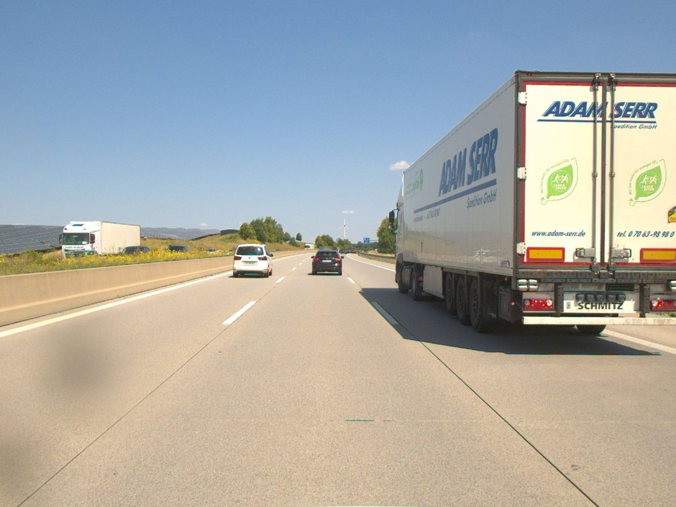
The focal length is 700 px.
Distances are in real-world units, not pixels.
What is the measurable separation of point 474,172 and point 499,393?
6.32 metres

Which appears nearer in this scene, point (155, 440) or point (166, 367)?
point (155, 440)

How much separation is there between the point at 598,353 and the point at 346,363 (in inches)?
152

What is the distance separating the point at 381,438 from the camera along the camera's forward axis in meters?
5.68

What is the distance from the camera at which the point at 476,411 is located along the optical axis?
22.1 ft

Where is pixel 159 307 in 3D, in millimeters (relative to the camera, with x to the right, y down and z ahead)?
(-4552, 1304, 17937)

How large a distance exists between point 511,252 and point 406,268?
42.4 ft

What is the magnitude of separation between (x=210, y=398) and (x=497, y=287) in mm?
6028

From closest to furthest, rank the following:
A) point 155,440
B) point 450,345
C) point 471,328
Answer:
point 155,440
point 450,345
point 471,328

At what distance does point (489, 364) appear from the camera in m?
9.40

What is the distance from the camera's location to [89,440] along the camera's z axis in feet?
18.1

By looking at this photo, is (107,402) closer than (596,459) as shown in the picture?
No

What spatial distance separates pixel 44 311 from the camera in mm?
15446

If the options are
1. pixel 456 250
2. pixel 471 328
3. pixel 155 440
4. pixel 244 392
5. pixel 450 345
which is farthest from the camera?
pixel 456 250

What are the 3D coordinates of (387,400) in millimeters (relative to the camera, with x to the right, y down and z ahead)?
(500, 1409, 7085)

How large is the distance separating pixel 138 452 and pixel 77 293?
1363 cm

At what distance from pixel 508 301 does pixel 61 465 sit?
8.18 meters

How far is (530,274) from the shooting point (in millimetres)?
9666

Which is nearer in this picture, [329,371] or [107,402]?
[107,402]

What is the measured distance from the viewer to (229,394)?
7.42 meters

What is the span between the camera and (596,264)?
30.6 ft

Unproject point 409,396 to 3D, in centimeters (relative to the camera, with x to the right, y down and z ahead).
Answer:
(74, 141, 729)

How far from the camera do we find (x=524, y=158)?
9.93 metres
